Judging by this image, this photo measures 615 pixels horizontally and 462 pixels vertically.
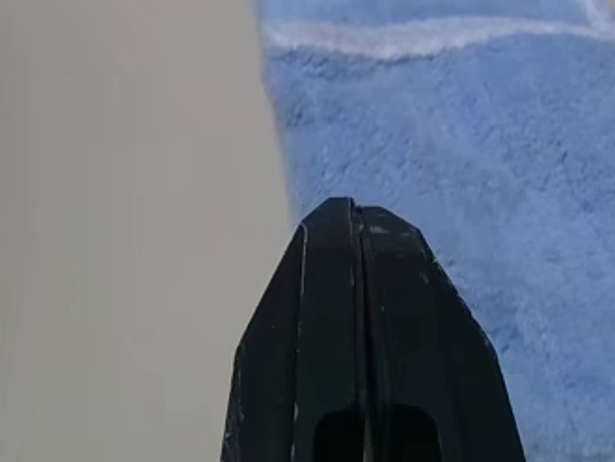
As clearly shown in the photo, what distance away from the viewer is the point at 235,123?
0.718 feet

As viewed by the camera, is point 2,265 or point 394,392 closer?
point 394,392

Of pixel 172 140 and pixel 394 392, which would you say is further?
pixel 172 140

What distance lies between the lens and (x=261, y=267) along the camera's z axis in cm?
19.2

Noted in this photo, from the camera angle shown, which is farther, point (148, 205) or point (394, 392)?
point (148, 205)

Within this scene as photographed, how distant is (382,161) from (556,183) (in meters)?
0.046

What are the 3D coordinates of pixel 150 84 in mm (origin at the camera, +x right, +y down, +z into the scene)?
(-50, -46, 227)

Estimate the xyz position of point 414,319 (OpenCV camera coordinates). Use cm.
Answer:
(1.3, 1.1, 9.5)

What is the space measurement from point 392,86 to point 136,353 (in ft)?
0.337

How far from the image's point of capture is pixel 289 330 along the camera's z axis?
0.309 ft

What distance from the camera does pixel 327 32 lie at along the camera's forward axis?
0.224 m

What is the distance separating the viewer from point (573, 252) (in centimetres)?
18.3

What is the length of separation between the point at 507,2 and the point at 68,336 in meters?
0.173

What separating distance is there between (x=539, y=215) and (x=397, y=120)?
0.150 ft

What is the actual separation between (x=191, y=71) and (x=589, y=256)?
0.425 ft

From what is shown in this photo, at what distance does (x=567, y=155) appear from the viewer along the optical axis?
0.659 ft

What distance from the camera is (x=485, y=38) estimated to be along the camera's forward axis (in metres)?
0.220

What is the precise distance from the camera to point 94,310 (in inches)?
7.24

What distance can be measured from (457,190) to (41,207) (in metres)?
0.113

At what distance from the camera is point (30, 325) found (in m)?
0.181

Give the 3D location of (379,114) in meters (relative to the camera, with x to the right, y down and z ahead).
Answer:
(0.020, -0.033, 0.206)
